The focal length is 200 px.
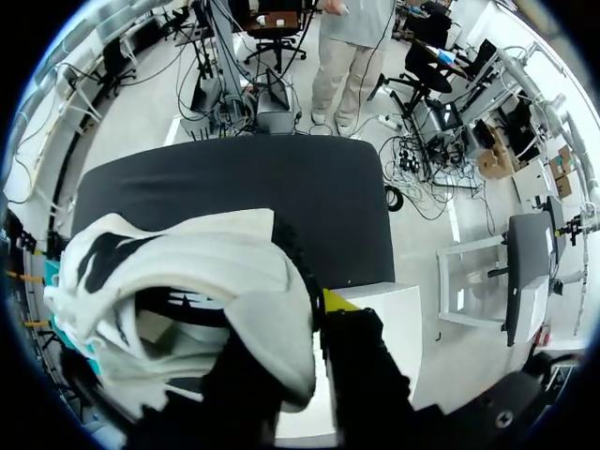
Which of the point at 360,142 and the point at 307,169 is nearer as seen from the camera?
the point at 307,169

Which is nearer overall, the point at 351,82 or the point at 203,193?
the point at 203,193

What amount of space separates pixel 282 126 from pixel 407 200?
104.2cm

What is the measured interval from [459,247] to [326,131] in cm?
128.6

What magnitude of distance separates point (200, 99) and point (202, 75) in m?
0.214

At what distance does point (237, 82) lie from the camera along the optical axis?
92.3 centimetres

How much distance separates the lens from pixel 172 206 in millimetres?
426

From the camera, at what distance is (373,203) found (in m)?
0.472

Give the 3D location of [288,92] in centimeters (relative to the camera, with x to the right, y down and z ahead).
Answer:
(-10.6, -83.4, 109.0)

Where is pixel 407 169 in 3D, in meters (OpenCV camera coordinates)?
(0.820, -0.409, 1.388)

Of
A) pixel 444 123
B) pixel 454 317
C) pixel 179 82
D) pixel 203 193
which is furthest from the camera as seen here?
pixel 179 82

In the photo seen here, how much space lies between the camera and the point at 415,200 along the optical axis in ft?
4.445

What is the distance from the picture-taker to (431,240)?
1297 mm

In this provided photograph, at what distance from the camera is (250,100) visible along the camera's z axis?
1103mm

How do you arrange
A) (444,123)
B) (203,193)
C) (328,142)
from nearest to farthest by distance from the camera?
(203,193) → (328,142) → (444,123)

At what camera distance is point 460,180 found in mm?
1361

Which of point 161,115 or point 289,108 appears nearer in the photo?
point 289,108

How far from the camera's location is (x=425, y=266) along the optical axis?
125.0 cm

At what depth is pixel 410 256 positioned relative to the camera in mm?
1258

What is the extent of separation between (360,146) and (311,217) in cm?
25.1

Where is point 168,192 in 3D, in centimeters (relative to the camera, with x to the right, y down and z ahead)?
(-36.4, -7.4, 43.4)

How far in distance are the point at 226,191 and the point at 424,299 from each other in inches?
57.86

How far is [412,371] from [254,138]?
25.89 inches
